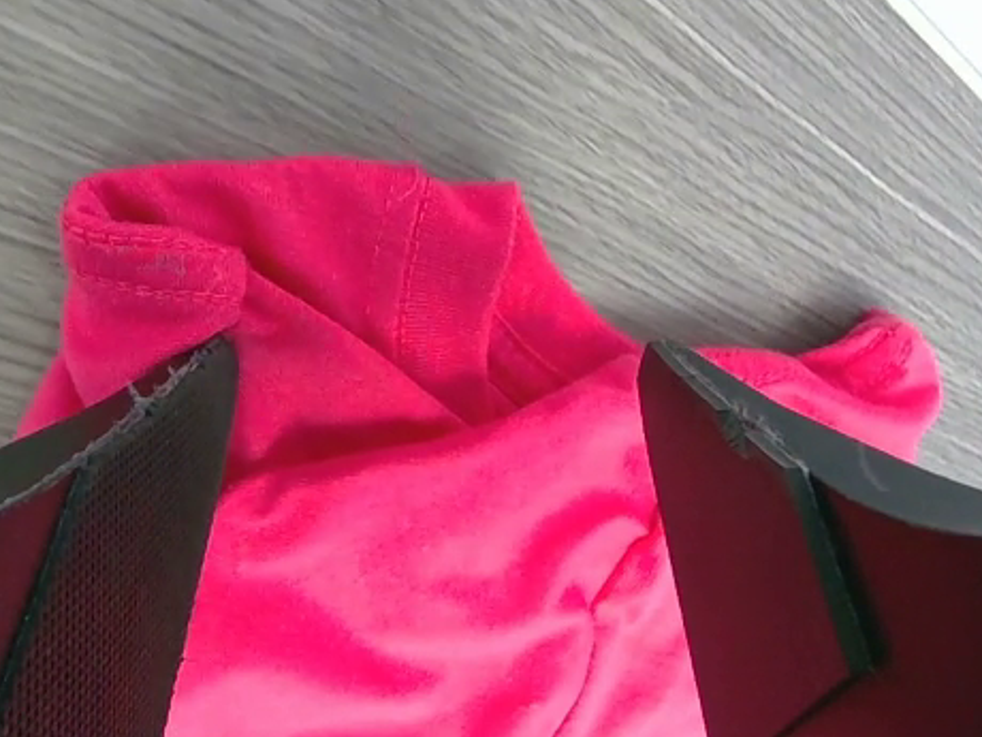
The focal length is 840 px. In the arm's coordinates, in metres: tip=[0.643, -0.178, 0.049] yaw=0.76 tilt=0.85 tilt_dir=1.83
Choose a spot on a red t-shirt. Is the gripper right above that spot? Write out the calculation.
Red t-shirt: pixel (434, 577)
Going straight down, the gripper lands at: (408, 334)
Offset right in the image ≈ 0.003 m
Offset up in the image ≈ -0.049 m
Image right, in the arm's axes = (cos(yaw), sin(yaw)) = (cos(0.76), sin(0.76)) = (0.725, 0.689)
Image up, in the arm's axes = (-sin(yaw), cos(yaw)) = (-0.689, 0.725)
Move = offset right · image right + offset up · image up = 0.003 · (0.725, 0.689) + (-0.049) · (-0.689, 0.725) = (0.036, -0.033) m
Goal = tip + move = (0.643, -0.178) + (0.036, -0.033) = (0.679, -0.211) m
Distance to move = √(0.036² + (-0.033)²) = 0.049 m
Lined up (within 0.02 m)? 0.049 ≥ 0.02, so no
